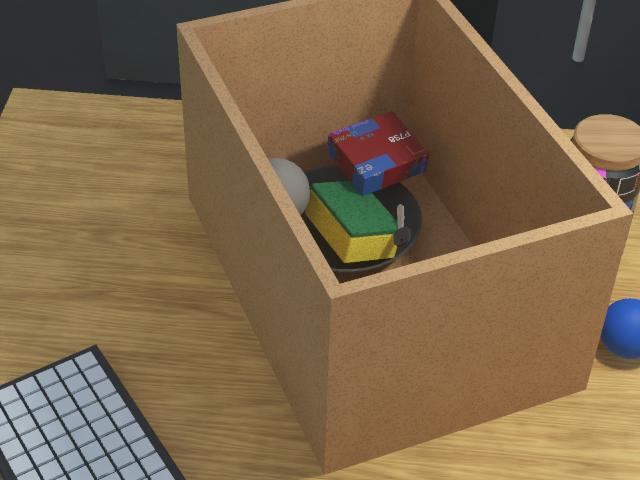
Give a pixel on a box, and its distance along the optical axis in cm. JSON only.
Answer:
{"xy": [377, 153], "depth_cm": 122.9}

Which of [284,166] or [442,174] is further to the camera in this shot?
[442,174]

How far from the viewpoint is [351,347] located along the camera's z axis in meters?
0.949

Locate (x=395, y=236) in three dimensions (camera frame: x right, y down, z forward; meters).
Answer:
(0.073, -0.003, 1.184)

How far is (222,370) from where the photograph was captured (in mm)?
1135

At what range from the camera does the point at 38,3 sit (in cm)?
304.8

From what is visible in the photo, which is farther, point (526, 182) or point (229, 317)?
point (229, 317)

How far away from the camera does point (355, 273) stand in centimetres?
122.5

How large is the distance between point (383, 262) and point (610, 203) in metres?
0.279

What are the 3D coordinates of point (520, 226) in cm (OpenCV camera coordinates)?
(18.7, -1.3, 114.2)

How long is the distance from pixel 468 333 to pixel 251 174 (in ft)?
0.733

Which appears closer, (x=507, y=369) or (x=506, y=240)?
(x=506, y=240)

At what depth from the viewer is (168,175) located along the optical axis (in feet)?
4.365

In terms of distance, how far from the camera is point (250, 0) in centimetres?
264.2

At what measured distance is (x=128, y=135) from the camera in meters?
1.378

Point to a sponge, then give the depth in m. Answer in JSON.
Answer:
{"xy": [352, 222], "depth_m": 1.180}

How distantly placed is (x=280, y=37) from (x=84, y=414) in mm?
406

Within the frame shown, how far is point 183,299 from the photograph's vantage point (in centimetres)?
119.8

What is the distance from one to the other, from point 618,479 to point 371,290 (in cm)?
31.1
